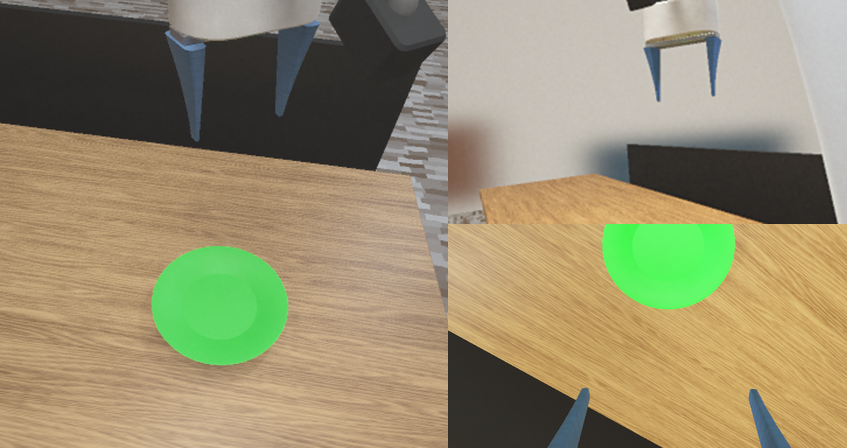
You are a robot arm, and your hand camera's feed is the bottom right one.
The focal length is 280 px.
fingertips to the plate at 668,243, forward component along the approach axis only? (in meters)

0.267 meters

